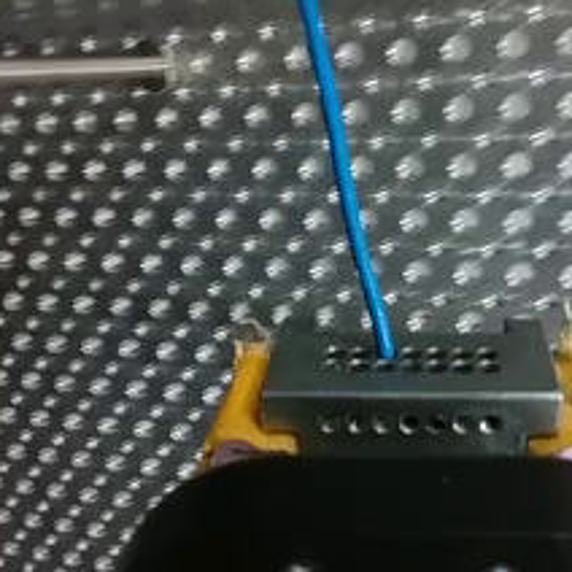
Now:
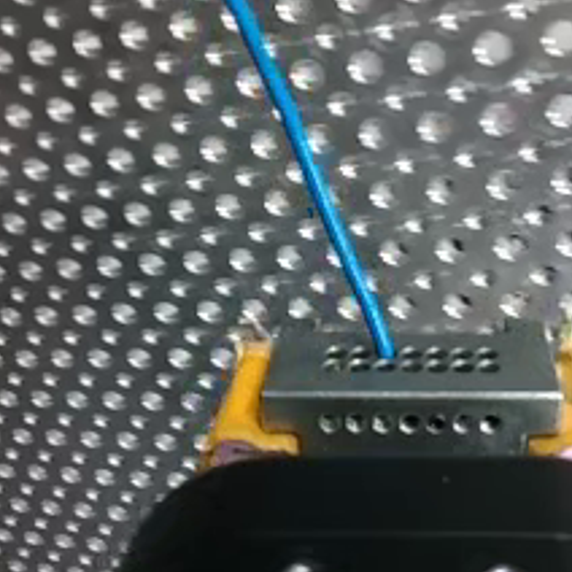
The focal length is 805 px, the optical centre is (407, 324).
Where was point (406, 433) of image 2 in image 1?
moved
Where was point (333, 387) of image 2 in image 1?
moved
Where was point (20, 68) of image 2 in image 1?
out of view
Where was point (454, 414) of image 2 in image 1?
moved
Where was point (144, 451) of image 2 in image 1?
out of view
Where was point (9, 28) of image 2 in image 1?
out of view
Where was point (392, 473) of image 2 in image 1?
on the gripper
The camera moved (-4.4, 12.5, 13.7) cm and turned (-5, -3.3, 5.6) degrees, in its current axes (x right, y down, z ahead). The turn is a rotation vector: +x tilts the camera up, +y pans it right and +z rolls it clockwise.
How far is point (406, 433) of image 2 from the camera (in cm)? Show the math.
Same point in image 1: it moved, so can't triangulate
Depth by eye ≈ 11.9 cm
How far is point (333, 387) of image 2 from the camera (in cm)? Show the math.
Same point in image 1: it moved, so can't triangulate
Depth by eye ≈ 11.9 cm
